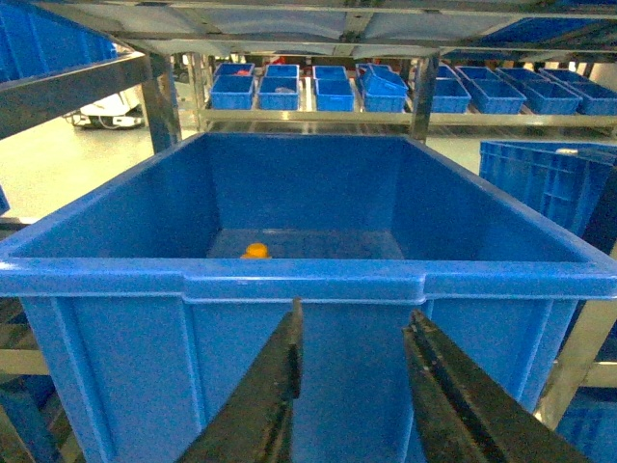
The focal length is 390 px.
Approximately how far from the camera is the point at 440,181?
474 mm

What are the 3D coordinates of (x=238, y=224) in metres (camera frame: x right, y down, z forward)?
(-0.144, -0.027, 0.690)

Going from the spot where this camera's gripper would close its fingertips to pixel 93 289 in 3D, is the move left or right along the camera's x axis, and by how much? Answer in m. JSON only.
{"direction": "left", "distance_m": 0.124}

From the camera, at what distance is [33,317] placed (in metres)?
0.212

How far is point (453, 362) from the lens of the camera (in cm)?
7.8

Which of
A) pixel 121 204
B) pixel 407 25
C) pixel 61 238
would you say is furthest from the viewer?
pixel 407 25

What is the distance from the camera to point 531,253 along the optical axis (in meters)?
0.280

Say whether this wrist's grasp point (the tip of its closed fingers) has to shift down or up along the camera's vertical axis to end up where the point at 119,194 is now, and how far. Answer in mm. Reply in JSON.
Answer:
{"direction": "up", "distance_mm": 62}

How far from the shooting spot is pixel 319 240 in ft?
2.169

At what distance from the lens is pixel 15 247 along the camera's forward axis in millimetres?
222

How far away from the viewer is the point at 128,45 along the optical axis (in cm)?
81.0

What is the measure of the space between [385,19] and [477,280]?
483 mm

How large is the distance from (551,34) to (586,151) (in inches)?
8.09

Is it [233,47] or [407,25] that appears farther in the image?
[233,47]

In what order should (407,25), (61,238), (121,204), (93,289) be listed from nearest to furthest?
(93,289)
(61,238)
(121,204)
(407,25)

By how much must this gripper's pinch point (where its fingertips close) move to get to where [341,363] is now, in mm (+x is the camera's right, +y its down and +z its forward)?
(4, 49, 128)

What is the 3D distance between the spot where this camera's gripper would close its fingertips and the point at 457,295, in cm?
12.3

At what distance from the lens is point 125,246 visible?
0.346m

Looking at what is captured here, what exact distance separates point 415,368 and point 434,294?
0.118 meters

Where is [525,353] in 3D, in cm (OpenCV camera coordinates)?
(12.1, 6.8, 23.2)

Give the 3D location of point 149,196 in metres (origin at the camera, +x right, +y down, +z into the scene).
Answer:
(-0.175, -0.045, 0.402)

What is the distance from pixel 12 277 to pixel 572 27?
748 millimetres

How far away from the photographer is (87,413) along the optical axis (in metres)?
0.239

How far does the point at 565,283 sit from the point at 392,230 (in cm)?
47.3

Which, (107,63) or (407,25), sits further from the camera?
(107,63)

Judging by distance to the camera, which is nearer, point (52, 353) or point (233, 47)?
point (52, 353)

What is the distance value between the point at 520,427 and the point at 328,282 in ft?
0.439
